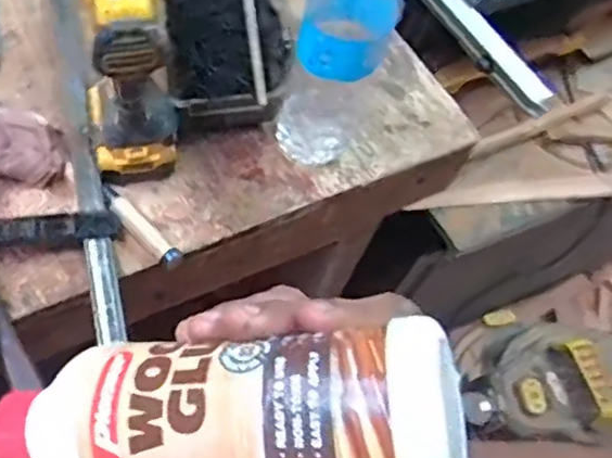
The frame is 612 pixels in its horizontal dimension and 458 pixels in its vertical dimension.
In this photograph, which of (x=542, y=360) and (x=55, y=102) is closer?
(x=55, y=102)

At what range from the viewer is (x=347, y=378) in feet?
0.71

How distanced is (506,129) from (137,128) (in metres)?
0.74

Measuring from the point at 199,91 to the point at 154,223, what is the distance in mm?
146

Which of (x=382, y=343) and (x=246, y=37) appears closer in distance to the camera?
(x=382, y=343)

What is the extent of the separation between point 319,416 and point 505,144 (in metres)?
1.08

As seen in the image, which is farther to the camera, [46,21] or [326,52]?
[46,21]

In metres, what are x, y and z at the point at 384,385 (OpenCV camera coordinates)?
(0.021, 0.047, 0.214)

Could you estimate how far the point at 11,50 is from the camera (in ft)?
2.49

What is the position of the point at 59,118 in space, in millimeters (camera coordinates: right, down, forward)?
(-275, -124, 715)

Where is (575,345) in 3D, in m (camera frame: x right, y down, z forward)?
(0.372, 0.170, 1.107)

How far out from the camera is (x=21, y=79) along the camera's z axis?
74.3 centimetres

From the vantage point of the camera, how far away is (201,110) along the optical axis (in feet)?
2.27

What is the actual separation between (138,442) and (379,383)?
8.4cm

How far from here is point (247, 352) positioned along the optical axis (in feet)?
0.77

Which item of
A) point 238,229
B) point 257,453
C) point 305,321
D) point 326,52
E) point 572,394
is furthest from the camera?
point 572,394

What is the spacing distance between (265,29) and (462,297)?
1.28 m

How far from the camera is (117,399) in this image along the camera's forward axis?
0.768 feet

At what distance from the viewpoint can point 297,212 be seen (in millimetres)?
718

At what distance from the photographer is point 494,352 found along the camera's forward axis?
4.065 ft

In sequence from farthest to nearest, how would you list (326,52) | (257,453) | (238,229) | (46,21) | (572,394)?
(572,394) > (46,21) > (238,229) > (326,52) > (257,453)

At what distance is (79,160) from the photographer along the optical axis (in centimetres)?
68.9
